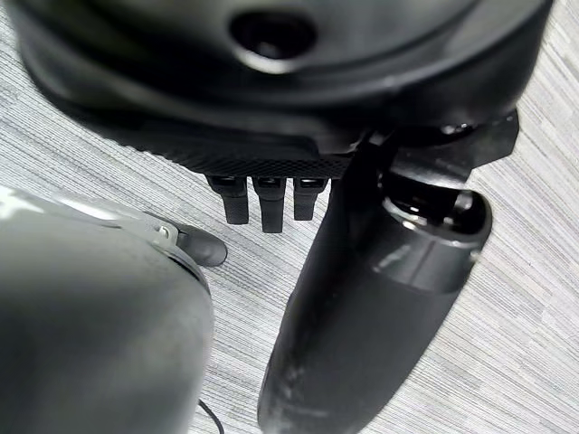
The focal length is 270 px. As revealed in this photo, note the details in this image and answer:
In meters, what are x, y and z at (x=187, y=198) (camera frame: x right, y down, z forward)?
(-0.226, -0.058, 0.540)

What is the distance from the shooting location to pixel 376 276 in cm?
6.2

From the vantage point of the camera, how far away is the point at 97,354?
11.2 centimetres

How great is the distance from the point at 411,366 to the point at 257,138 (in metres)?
0.07

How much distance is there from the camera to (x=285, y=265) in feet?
1.95

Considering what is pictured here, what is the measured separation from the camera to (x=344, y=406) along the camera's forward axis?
7.9cm

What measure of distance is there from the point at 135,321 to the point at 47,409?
0.05 metres

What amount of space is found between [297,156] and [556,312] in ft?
3.63

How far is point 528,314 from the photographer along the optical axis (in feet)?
2.59

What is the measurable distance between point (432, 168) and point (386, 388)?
0.06 m

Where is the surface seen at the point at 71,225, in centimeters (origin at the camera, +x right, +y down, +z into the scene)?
(-12.8, -0.1, 15.2)

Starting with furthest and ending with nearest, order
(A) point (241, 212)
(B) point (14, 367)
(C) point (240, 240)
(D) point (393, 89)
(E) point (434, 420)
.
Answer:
(E) point (434, 420)
(C) point (240, 240)
(A) point (241, 212)
(B) point (14, 367)
(D) point (393, 89)

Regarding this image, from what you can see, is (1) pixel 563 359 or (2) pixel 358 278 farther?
(1) pixel 563 359

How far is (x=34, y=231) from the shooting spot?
128 mm

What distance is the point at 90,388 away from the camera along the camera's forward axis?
107 millimetres

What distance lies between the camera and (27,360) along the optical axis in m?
0.09

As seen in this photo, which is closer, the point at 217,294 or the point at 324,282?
the point at 324,282

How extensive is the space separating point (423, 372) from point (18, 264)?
32.27 inches

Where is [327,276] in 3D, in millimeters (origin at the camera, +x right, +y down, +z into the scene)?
(6, 12, 70)

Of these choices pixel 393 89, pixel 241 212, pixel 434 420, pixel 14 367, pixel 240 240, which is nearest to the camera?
pixel 393 89

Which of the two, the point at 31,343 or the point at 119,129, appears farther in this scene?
the point at 31,343

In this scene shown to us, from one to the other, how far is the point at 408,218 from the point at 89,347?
0.13 meters

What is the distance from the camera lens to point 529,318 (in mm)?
794
